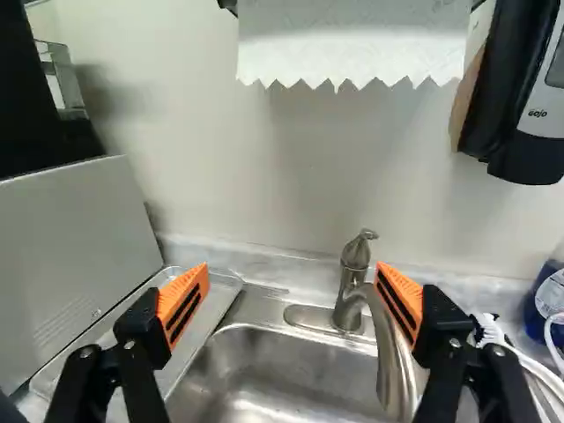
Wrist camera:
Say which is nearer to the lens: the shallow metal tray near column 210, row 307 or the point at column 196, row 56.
The point at column 196, row 56

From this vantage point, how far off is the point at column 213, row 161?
47 centimeters

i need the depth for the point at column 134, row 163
52 centimeters

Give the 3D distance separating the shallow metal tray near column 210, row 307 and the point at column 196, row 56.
50 centimeters

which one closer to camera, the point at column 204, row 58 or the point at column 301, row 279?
The point at column 204, row 58

